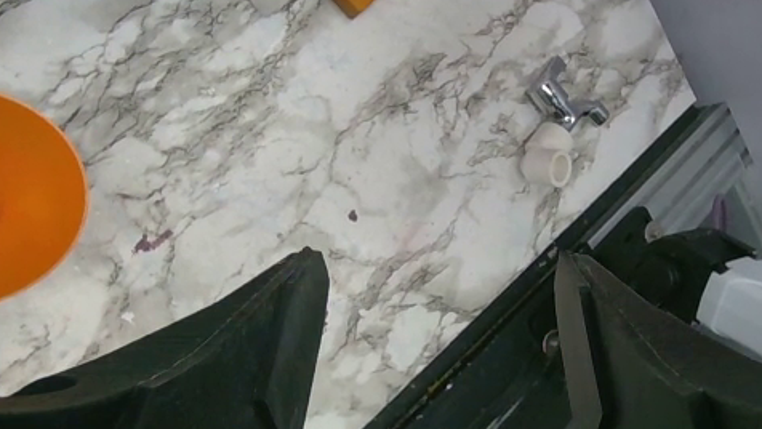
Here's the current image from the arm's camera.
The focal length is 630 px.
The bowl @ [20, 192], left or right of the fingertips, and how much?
Maybe 22.8 cm left.
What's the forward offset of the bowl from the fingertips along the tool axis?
Roughly 12.6 cm ahead of the tips.
